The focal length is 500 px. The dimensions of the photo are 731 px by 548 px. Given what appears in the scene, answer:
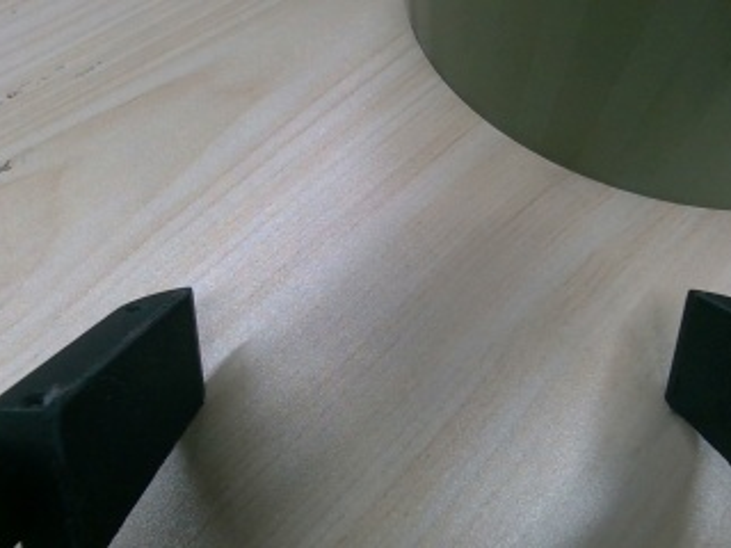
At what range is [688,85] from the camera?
8.7cm

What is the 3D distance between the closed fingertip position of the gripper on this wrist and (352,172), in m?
0.038

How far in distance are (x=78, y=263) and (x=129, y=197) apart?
0.019 metres

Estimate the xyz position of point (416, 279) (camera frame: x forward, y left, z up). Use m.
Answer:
(0.108, -0.011, -0.001)

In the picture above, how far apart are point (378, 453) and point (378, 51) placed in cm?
10.9

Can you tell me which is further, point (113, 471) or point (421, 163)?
point (421, 163)

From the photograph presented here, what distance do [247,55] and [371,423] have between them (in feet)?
0.355

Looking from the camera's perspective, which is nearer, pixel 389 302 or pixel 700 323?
pixel 700 323

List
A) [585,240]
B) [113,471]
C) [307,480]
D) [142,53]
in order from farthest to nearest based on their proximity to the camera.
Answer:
[142,53] → [585,240] → [307,480] → [113,471]

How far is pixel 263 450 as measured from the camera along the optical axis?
0.093 meters

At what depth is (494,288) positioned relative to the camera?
106 millimetres

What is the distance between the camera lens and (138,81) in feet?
0.455

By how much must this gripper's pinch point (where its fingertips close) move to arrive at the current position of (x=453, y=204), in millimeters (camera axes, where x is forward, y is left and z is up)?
(5, -5, 23)

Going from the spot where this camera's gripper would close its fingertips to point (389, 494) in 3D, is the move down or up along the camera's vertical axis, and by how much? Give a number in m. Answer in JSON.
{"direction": "down", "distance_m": 0.033}

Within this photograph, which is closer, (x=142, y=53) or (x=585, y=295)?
(x=585, y=295)

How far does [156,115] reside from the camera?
0.133 metres

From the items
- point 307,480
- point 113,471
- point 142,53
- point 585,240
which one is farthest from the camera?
point 142,53

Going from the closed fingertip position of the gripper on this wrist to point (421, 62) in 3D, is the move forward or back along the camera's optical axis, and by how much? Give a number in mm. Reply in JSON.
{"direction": "forward", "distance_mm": 27}

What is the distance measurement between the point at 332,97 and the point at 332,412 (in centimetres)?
8.3

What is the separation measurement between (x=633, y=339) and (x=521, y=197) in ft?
0.133

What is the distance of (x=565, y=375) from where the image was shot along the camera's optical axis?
0.318ft

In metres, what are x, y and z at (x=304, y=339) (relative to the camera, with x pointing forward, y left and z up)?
(0.103, 0.012, -0.013)

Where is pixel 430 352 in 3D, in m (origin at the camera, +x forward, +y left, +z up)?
(0.100, -0.013, -0.016)

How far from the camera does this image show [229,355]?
0.102 m

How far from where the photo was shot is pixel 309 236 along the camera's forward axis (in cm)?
11.4

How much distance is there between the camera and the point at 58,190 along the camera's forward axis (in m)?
0.122

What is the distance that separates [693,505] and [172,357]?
3.67 inches
